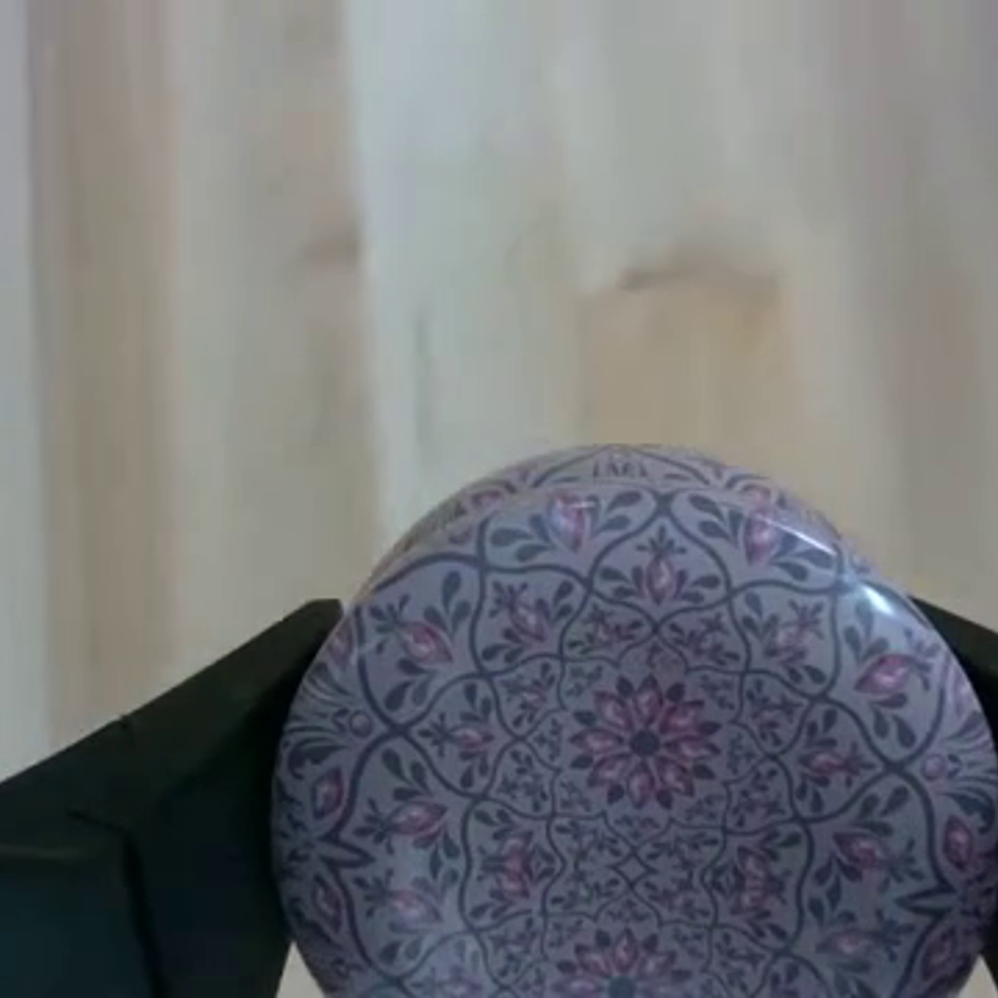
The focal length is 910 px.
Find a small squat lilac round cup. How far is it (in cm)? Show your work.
Location: (638, 727)
Endpoints: (286, 722), (985, 722)
Size in the image = 985 - 286 = 699 px
True size ≈ 5.9 cm
Depth = focal length × true size / size in the image = 910 × 5.9 / 699 = 7.7 cm
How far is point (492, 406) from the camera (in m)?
0.190
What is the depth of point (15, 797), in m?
0.062
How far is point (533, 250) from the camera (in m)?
0.197
